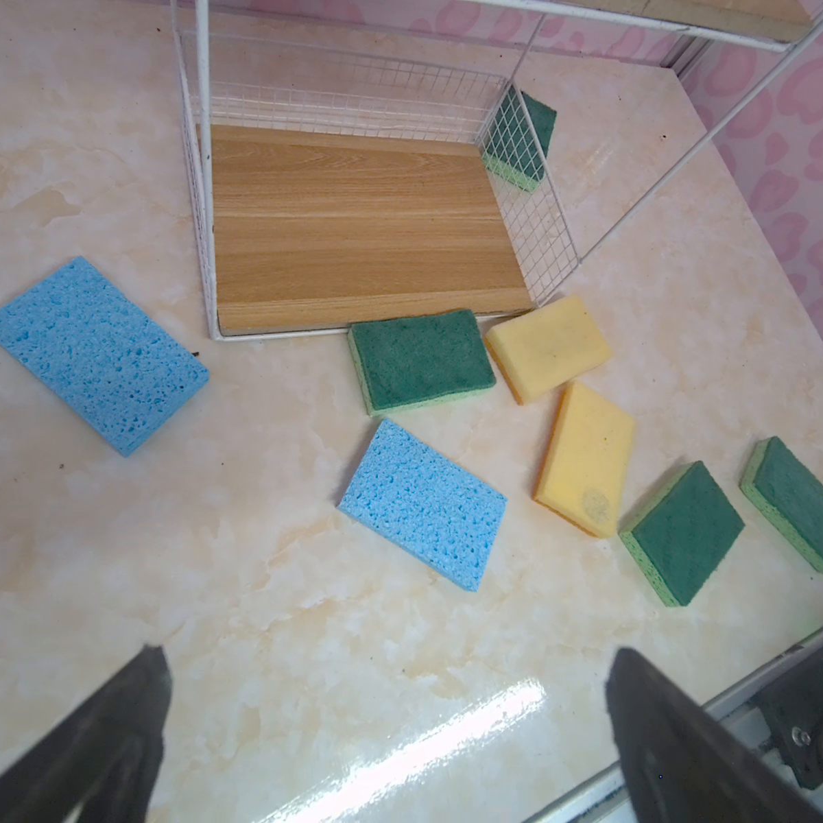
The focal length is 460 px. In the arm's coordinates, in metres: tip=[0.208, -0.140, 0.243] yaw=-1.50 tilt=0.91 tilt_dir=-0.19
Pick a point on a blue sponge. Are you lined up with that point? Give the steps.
Blue sponge: pixel (75, 330)
Spot straight below the gripper: (275, 632)
Offset right in the image ≈ -0.150 m
Offset up in the image ≈ 0.176 m
Image right, in the arm's axes = (cos(yaw), sin(yaw)) = (cos(-1.50), sin(-1.50)) = (0.071, -0.997)
Image up, in the arm's axes = (-sin(yaw), cos(yaw)) = (0.997, 0.071)
Move = offset right * image right + offset up * image up = -0.150 * (0.071, -0.997) + 0.176 * (0.997, 0.071) = (0.165, 0.162) m
Goal = tip + move = (0.208, -0.140) + (0.165, 0.162) = (0.373, 0.022) m
Distance to move = sqrt(0.165^2 + 0.162^2) = 0.231 m
Lined up (within 0.02 m)? 0.231 >= 0.02, so no
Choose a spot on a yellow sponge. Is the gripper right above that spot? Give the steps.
Yellow sponge: pixel (582, 475)
Spot straight below the gripper: (275, 632)
Offset right in the image ≈ 0.244 m
Offset up in the image ≈ 0.111 m
Image right, in the arm's axes = (cos(yaw), sin(yaw)) = (cos(-1.50), sin(-1.50)) = (0.071, -0.997)
Image up, in the arm's axes = (-sin(yaw), cos(yaw)) = (0.997, 0.071)
Move = offset right * image right + offset up * image up = 0.244 * (0.071, -0.997) + 0.111 * (0.997, 0.071) = (0.128, -0.235) m
Goal = tip + move = (0.208, -0.140) + (0.128, -0.235) = (0.336, -0.375) m
Distance to move = sqrt(0.128^2 + (-0.235)^2) = 0.268 m
Lined up (within 0.02 m)? 0.268 >= 0.02, so no
